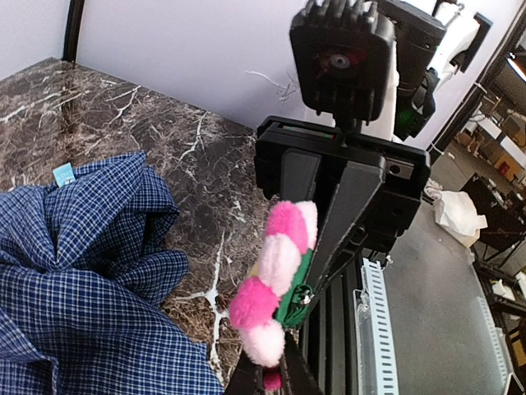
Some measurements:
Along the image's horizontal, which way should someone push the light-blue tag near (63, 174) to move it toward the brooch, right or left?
right

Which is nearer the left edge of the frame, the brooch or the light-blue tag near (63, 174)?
the light-blue tag

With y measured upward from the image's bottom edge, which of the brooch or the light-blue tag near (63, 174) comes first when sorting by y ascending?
the brooch

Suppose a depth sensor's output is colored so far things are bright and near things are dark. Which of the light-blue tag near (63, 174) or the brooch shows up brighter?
the light-blue tag

